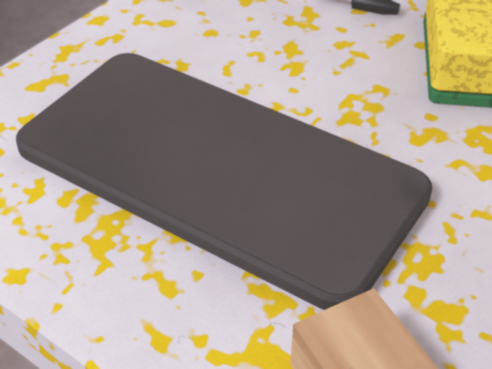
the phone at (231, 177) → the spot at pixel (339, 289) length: 5.9 cm.
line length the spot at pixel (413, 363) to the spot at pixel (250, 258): 6.5 cm.
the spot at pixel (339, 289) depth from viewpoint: 25.0 cm.
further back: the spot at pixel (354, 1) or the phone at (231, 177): The spot at pixel (354, 1).
